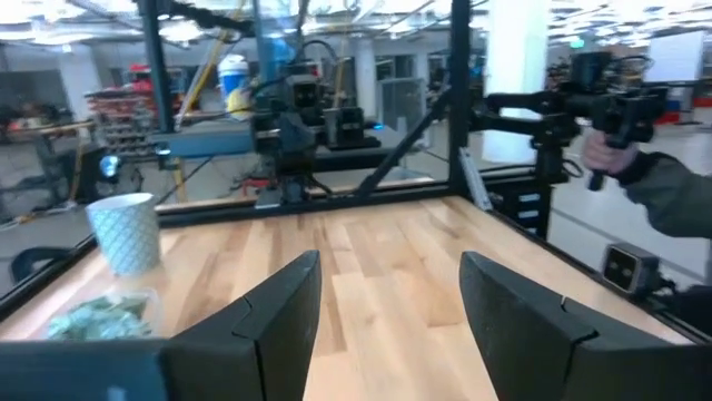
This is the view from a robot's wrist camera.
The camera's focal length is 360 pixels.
The TCP must translate sideways to align with the white patterned cup, by thirty centimetres left.
Along the tool axis, the white patterned cup sits beyond the tool tip by thirty-one centimetres.
